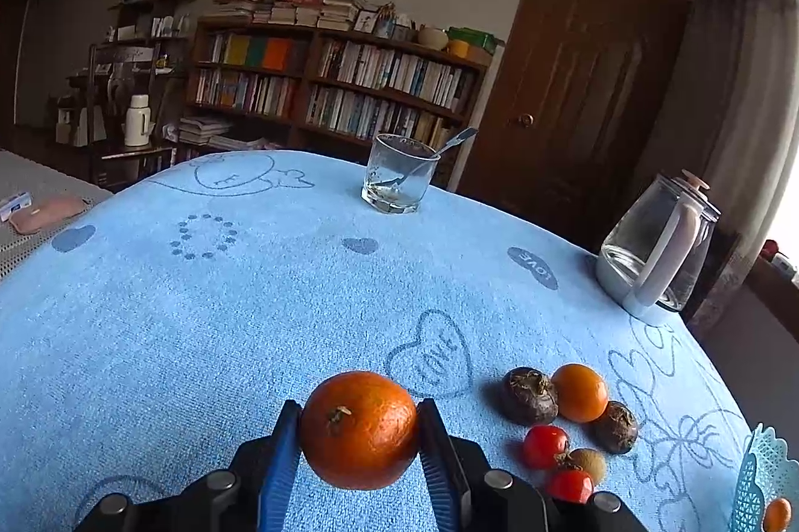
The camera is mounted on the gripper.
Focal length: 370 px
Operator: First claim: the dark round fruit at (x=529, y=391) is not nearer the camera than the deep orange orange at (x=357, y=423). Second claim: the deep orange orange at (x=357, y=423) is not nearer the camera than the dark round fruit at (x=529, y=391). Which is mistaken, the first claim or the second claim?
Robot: the second claim
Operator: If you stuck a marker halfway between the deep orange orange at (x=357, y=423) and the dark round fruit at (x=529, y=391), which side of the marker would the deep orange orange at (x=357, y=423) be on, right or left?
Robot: left
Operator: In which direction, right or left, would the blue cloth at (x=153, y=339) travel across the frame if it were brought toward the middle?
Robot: right
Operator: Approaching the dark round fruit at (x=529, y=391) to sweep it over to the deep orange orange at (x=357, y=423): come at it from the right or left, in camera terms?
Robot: right
